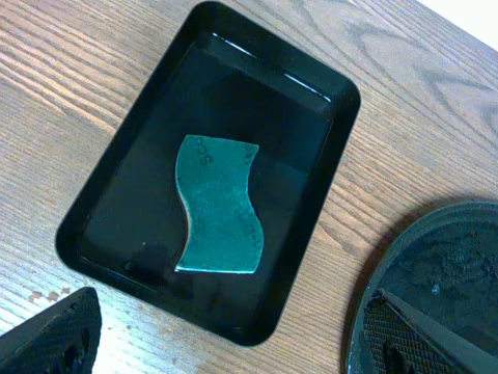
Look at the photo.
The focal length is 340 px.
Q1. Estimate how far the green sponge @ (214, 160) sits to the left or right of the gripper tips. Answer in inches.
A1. My estimate is 0.7 in to the left.

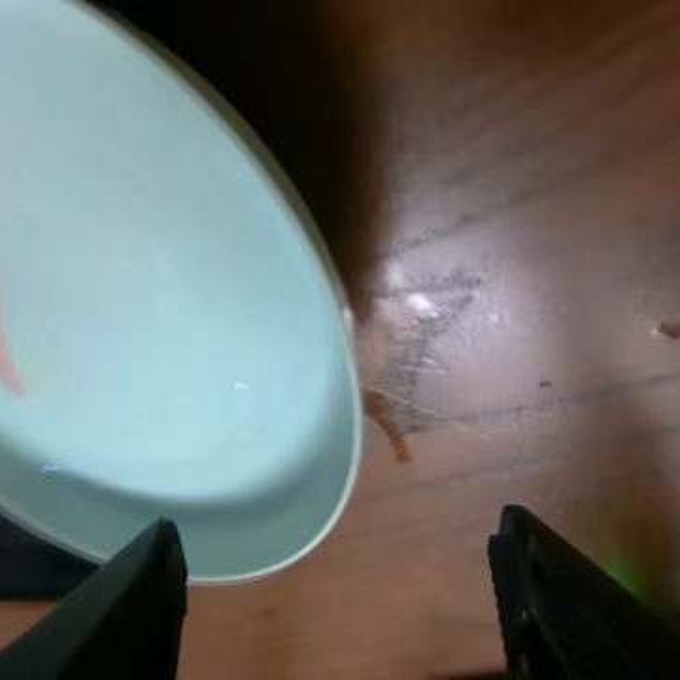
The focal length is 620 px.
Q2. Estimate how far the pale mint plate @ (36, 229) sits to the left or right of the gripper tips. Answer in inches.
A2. My estimate is 3.4 in to the left.

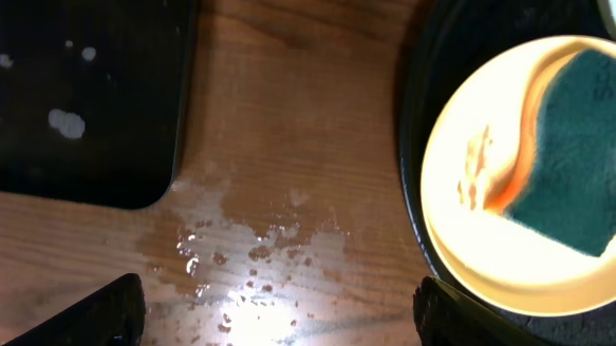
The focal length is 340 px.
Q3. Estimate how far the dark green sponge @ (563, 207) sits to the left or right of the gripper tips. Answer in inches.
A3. My estimate is 7.0 in to the right.

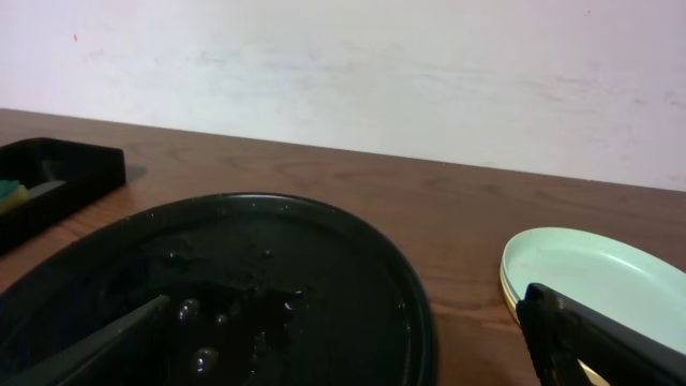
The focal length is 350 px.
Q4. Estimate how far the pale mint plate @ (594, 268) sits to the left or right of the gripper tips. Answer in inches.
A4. My estimate is 10.4 in to the right.

